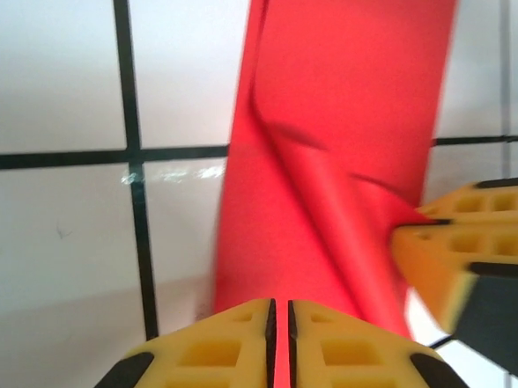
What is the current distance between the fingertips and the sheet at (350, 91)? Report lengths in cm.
Around 8.7 centimetres.
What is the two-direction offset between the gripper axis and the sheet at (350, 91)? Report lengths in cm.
Right by 2.6 centimetres, up by 4.6 centimetres.
